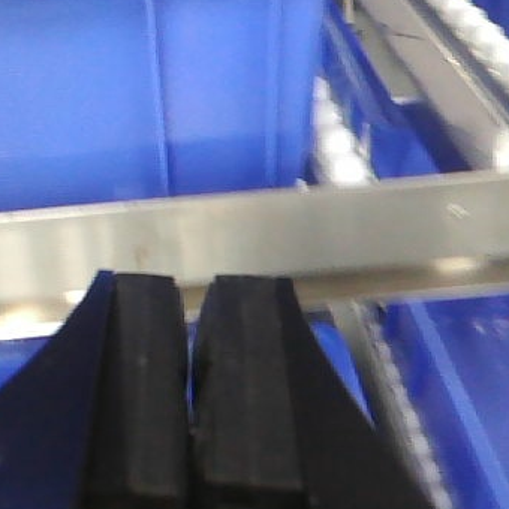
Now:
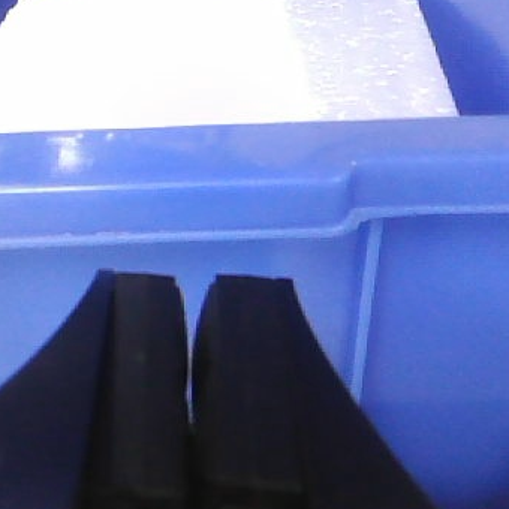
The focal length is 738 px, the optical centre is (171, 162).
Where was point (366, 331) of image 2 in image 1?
[158, 55]
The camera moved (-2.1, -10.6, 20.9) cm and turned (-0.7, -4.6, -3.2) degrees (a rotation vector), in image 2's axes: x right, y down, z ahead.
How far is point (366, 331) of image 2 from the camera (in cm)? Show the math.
Same point in image 1: (158, 55)
Lens distortion: small
Without the rotation = (158, 55) rotated by (0.7, 4.6, 3.2) degrees = (224, 47)
Shift in y = 47 − 331 = -284 px
Pixels from centre = 47 − 162 = -115 px
Depth = (focal length × move down − pixels from centre × move ahead) ÷ shift = (738 × (-10.6) − (-115) × 20.9) ÷ (-284) = (-7822.8 − (-2403.5)) ÷ (-284) = -5419.3 ÷ (-284) = 19.1 cm
